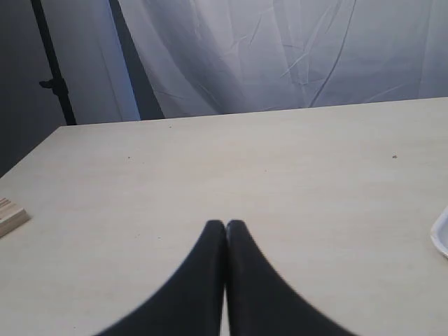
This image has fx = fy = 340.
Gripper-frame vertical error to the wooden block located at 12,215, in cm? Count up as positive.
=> -14.7
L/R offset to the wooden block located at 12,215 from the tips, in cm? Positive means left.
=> 25.5
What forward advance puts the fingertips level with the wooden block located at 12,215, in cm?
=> 26.6
